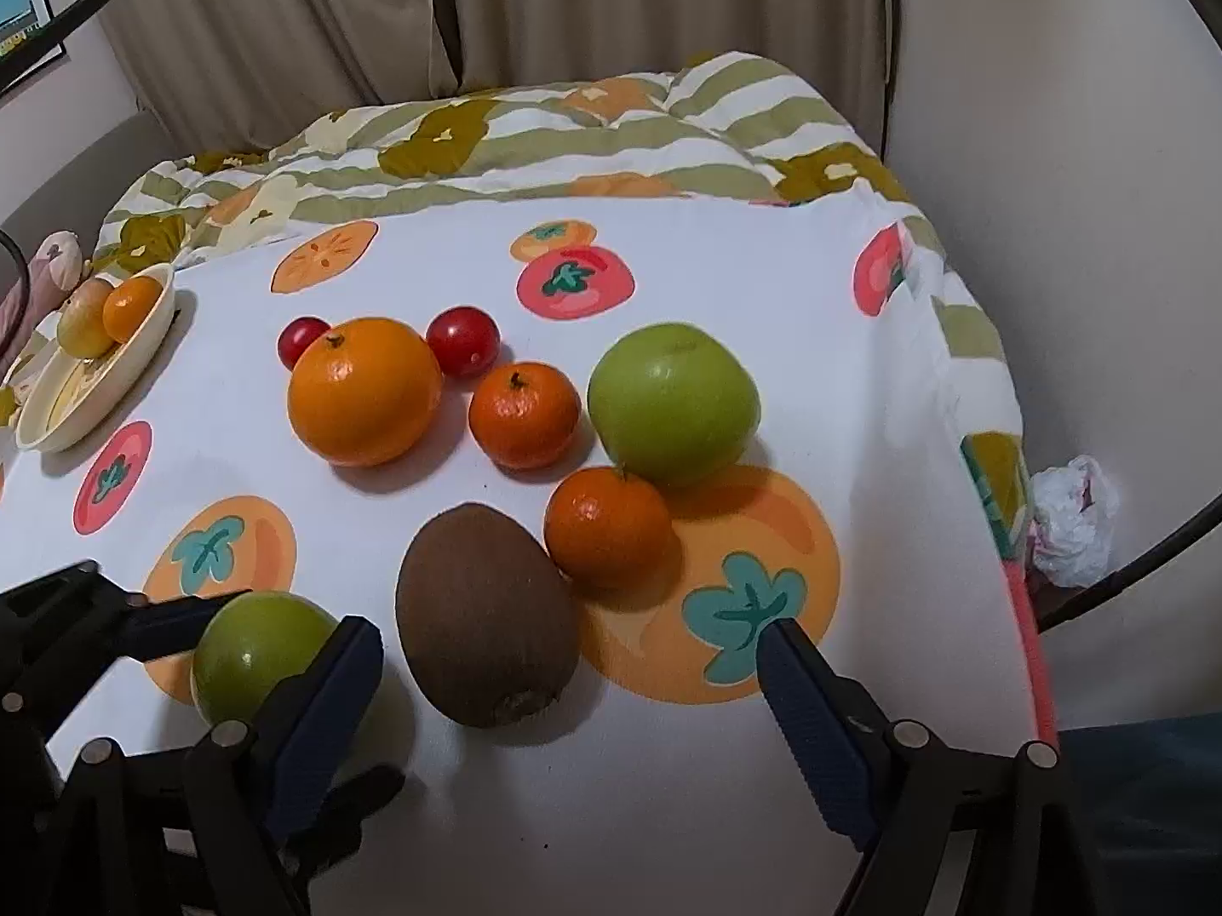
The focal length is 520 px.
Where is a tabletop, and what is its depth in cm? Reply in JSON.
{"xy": [650, 838], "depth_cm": 11.7}
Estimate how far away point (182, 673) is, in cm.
16.0
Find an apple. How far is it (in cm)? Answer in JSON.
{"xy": [258, 651], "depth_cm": 11.4}
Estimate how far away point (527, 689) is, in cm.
12.0
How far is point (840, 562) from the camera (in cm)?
15.0
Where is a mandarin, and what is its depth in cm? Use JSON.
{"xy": [609, 525], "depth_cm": 14.0}
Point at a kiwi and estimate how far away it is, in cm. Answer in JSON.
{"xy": [485, 615], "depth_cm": 12.4}
